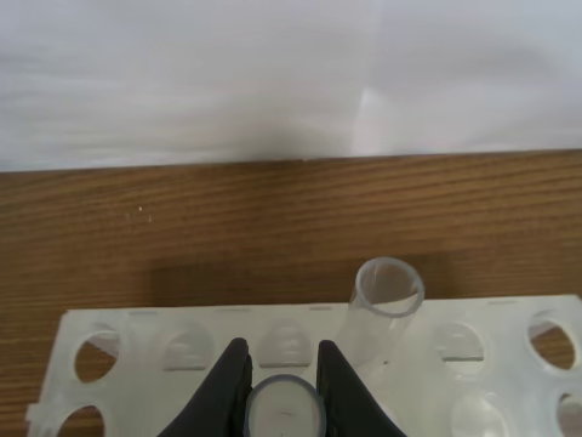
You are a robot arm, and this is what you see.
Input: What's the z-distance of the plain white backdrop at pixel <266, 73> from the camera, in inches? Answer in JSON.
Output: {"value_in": 8.9}
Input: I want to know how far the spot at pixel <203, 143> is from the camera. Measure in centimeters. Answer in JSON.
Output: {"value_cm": 27.4}
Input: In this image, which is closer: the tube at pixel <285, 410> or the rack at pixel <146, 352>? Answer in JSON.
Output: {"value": "tube"}
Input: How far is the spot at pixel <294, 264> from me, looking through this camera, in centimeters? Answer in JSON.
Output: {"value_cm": 24.5}
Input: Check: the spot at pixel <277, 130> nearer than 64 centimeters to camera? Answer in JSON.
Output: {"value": true}
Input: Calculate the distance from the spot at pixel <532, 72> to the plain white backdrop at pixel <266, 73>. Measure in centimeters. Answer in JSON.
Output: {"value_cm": 15.9}
